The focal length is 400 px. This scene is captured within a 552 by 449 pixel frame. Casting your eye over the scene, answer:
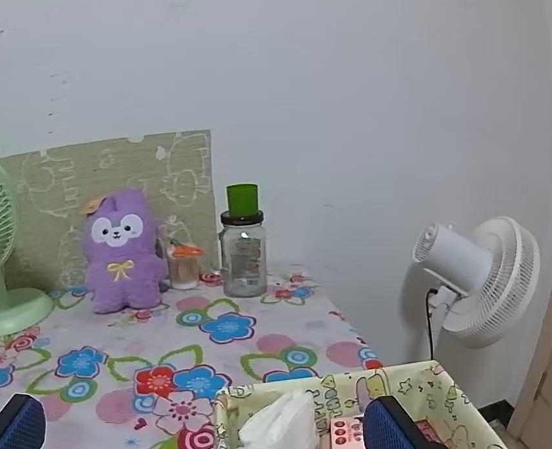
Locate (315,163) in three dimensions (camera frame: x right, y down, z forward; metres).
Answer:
(0.082, -0.124, 0.808)

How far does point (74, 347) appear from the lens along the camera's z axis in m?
0.509

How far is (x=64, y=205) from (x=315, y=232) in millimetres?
507

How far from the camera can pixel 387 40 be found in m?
0.781

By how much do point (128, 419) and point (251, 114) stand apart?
578 millimetres

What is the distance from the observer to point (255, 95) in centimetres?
74.4

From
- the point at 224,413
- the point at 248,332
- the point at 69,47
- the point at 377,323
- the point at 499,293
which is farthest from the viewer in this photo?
the point at 377,323

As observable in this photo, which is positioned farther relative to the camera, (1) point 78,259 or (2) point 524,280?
(1) point 78,259

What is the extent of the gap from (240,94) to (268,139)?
0.334 ft

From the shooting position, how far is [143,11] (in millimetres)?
646

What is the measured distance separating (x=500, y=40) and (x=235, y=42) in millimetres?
698

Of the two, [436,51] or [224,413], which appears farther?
[436,51]

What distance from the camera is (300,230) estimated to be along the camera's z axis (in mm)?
831

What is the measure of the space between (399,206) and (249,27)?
1.615 feet

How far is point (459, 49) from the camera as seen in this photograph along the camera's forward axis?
828 millimetres

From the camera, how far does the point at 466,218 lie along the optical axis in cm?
94.3

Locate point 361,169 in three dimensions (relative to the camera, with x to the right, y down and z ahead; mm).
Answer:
(182, -119, 836)

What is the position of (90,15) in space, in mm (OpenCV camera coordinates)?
(-319, -407, 620)

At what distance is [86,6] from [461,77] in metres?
0.816

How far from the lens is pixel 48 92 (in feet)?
2.079

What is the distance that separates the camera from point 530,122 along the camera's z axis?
93.1 cm

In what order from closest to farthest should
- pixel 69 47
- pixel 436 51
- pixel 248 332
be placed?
pixel 248 332 < pixel 69 47 < pixel 436 51
